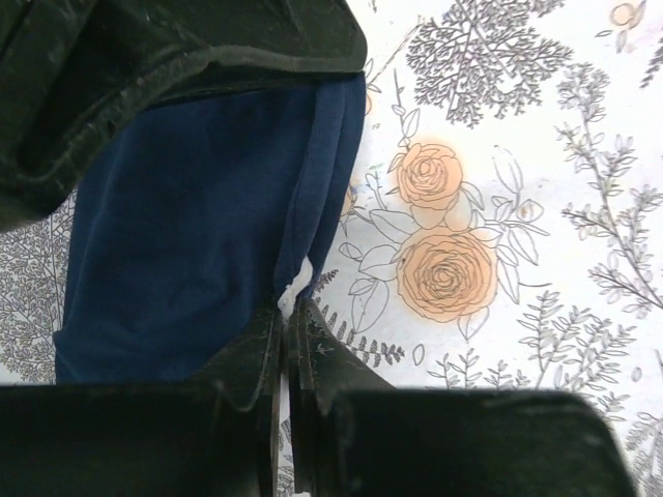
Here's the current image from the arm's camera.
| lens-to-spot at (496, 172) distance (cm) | 18.4 |
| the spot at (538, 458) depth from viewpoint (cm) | 3.1 |
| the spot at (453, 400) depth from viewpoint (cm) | 3.3 |
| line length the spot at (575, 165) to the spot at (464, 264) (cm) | 5.7 |
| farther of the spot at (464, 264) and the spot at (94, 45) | spot at (464, 264) |
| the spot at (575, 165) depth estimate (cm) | 18.0 |
